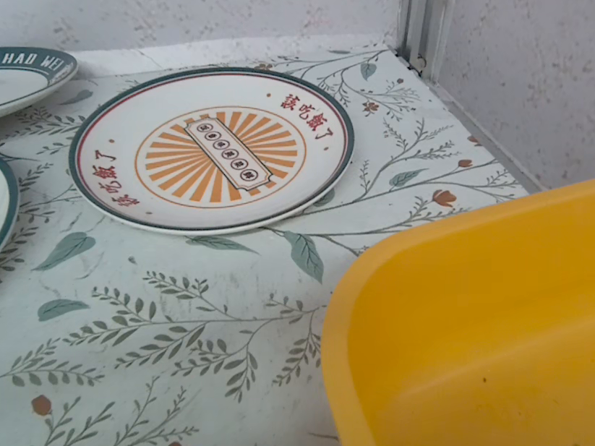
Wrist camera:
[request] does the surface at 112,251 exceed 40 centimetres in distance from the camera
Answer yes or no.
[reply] no
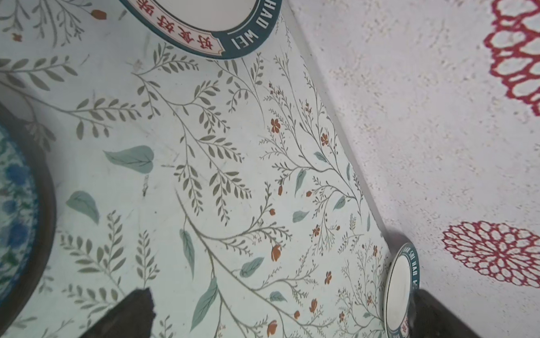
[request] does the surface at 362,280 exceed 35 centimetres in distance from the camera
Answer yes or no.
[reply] yes
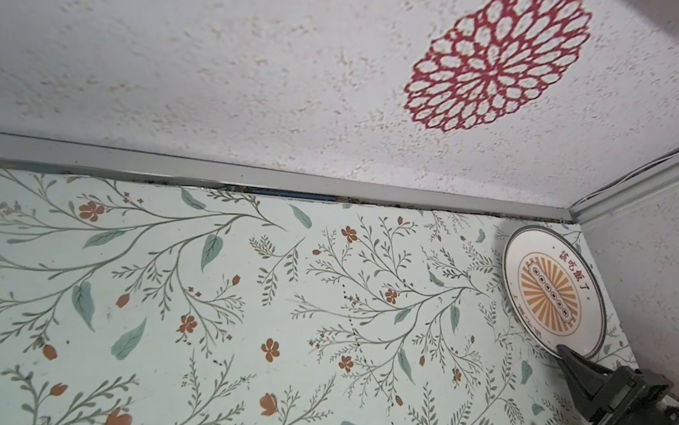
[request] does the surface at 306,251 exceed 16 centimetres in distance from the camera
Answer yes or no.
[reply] yes
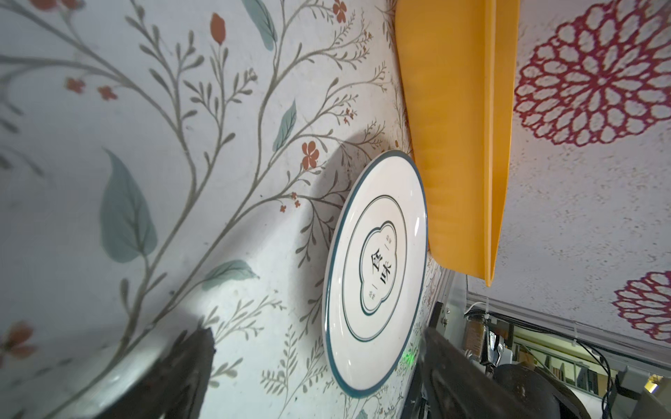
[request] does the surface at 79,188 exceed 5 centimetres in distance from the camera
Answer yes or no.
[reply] yes
